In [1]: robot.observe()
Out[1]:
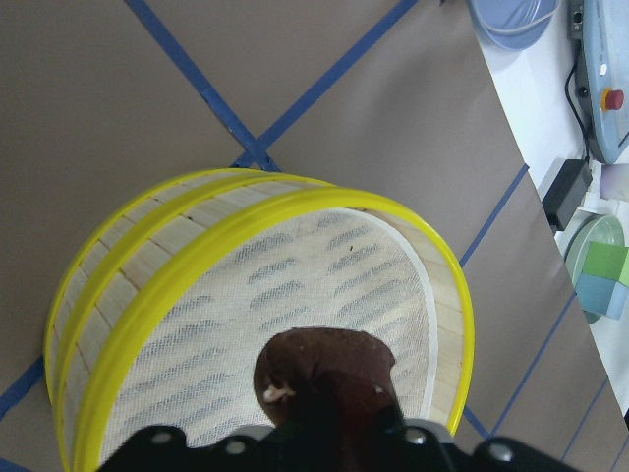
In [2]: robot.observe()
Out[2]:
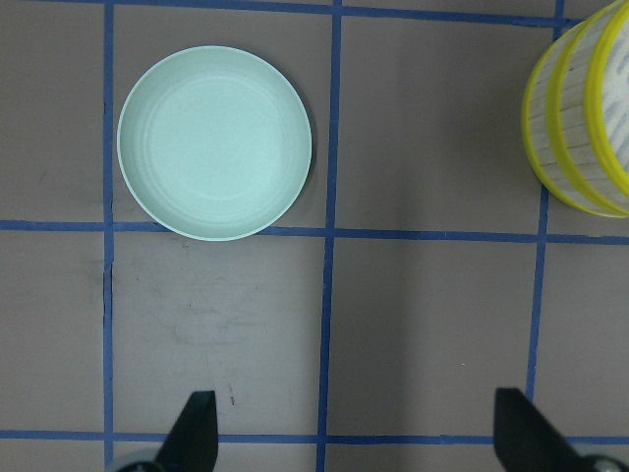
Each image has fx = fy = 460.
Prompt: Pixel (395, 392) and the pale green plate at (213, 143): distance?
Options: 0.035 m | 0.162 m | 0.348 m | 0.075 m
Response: 0.348 m

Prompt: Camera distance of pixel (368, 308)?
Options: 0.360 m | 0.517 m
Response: 0.517 m

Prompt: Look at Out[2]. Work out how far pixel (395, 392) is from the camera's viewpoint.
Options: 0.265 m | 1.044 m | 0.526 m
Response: 0.526 m

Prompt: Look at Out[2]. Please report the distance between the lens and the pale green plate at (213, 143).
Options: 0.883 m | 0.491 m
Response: 0.491 m

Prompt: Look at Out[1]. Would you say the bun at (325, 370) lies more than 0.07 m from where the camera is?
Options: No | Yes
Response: Yes

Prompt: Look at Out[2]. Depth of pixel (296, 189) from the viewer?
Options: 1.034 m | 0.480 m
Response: 0.480 m

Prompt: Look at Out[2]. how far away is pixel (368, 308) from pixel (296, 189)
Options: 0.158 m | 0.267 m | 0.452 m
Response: 0.158 m

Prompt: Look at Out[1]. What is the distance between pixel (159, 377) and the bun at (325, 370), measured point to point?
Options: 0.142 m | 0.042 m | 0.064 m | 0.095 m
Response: 0.142 m

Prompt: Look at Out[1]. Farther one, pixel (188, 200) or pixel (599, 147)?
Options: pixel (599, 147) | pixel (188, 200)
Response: pixel (599, 147)

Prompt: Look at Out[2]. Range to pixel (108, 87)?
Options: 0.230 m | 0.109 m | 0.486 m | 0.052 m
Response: 0.486 m

